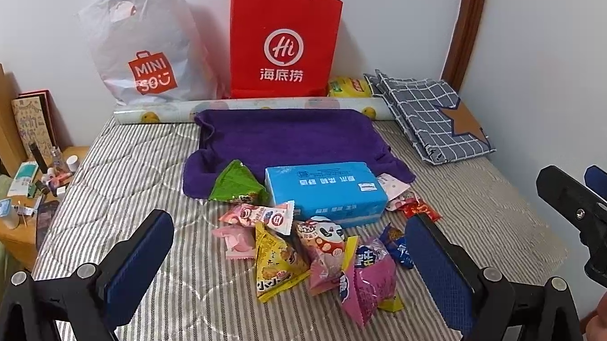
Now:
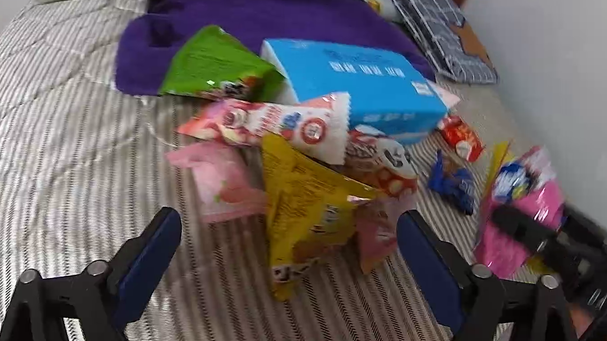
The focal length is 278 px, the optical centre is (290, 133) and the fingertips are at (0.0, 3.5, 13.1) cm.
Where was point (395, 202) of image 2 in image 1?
[328, 256]
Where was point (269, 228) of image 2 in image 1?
[255, 264]
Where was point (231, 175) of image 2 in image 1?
[240, 240]
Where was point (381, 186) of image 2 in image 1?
[319, 246]
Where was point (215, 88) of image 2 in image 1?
[236, 198]
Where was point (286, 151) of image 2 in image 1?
[262, 229]
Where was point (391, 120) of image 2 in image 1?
[337, 211]
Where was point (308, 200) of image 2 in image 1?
[266, 249]
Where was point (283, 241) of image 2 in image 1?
[259, 268]
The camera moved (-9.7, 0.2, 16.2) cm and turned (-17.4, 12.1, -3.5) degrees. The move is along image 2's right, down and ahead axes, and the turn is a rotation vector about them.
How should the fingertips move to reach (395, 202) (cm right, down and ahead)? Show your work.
Same point in image 1: (328, 256)
Lens distortion: small
Without the rotation = (328, 256) rotated by (17.4, -12.1, 3.5) degrees = (263, 164)
Shift in x = 263 - 395 = -132 px
Pixels from centre = 263 - 290 = -27 px
Depth = (focal length * move right - pixels from centre * move ahead) / shift = (278 * (-9.7) - (-27) * 16.2) / (-132) = (-2696.6 - (-437.4)) / (-132) = -2259.2 / (-132) = 17.1 cm
Right of the camera ≈ 7.0 cm
Down from the camera ≈ 4.6 cm
From the fingertips = (right, down, depth) - fingertips = (7.0, 4.6, 17.1) - (0.0, 3.5, 13.1) = (7.0, 1.1, 4.0) cm
If I closed now, would that point be between the fingertips? no
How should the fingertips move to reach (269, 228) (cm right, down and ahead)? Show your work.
Same point in image 1: (255, 264)
Lens distortion: small
Without the rotation = (255, 264) rotated by (17.4, -12.1, 3.5) degrees = (193, 171)
Shift in x = 193 - 269 = -76 px
Pixels from centre = 193 - 290 = -97 px
Depth = (focal length * move right - pixels from centre * move ahead) / shift = (278 * (-9.7) - (-97) * 16.2) / (-76) = (-2696.6 - (-1571.4)) / (-76) = -1125.2 / (-76) = 14.8 cm
Right of the camera ≈ -1.1 cm
Down from the camera ≈ 5.3 cm
From the fingertips = (right, down, depth) - fingertips = (-1.1, 5.3, 14.8) - (0.0, 3.5, 13.1) = (-1.1, 1.8, 1.7) cm
If I closed now, would that point be between the fingertips? no
